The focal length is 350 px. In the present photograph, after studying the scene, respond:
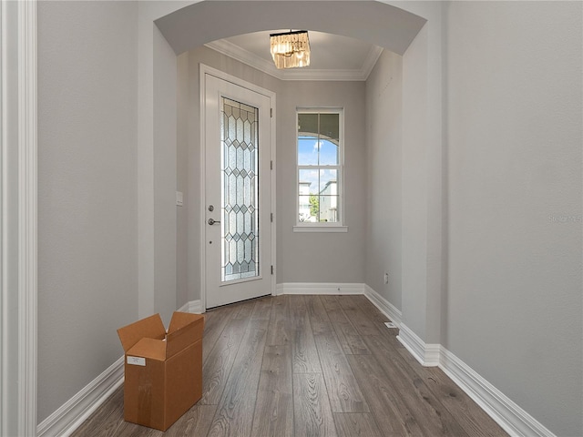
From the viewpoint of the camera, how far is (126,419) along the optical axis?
1.49 m

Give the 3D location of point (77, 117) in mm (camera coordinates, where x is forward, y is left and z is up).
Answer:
(1510, 929, 438)

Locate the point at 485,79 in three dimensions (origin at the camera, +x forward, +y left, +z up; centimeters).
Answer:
(167, -94, 67)

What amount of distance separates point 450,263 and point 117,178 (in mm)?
1913

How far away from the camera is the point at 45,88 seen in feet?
4.31

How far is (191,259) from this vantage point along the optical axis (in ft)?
10.7

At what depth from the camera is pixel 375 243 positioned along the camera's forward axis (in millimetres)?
3799

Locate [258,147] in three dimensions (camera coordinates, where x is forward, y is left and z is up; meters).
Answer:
(3.93, 0.38, 0.80)

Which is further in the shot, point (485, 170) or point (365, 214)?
point (365, 214)

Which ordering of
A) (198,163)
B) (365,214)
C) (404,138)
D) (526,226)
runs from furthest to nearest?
(365,214) > (198,163) > (404,138) > (526,226)

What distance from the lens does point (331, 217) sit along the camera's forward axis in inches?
169

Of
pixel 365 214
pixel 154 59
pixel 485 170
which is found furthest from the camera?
pixel 365 214

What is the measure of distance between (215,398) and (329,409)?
554 millimetres

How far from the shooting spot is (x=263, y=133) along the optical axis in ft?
13.0

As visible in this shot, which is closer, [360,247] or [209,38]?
[209,38]

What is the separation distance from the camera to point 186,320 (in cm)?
171

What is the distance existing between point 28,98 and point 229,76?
2654 mm

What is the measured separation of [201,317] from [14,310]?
2.40 feet

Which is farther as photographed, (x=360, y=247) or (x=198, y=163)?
(x=360, y=247)

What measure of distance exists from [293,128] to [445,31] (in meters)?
2.30

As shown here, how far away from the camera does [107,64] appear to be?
1.74 metres

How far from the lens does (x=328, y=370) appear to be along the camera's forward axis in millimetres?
2025

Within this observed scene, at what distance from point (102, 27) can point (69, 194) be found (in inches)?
34.1
